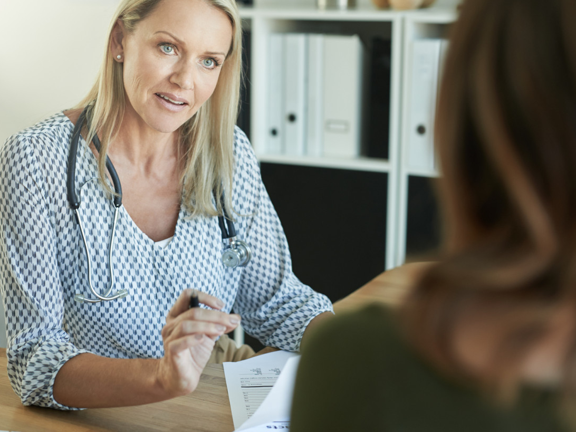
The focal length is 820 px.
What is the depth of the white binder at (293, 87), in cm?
254.1
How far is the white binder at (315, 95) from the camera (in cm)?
252.0
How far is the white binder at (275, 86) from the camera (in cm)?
258.2
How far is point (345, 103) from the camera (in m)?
2.48
